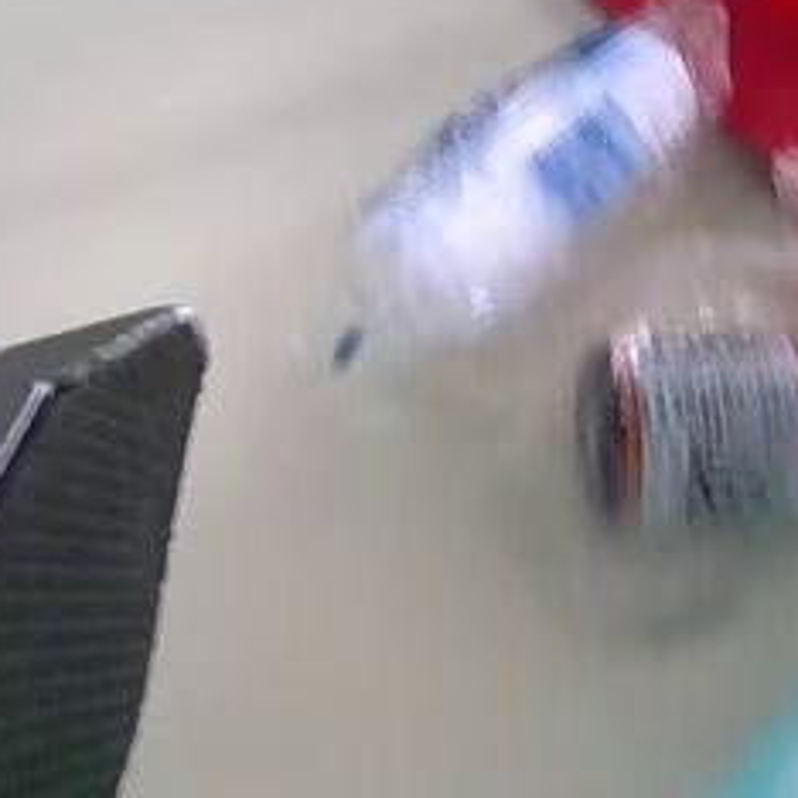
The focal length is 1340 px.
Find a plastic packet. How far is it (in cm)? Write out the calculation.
Position in the image: (492, 209)
Edges: (460, 113), (584, 245)
Size in the image = sqrt((584 - 460)^2 + (245 - 113)^2) = 181 px
Real size ≈ 3.2 cm
Depth = focal length * real size / size in the image = 1340 * 3.2 / 181 = 23.7 cm
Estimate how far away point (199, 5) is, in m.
0.270
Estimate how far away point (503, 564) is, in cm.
20.7
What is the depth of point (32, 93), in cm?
25.6
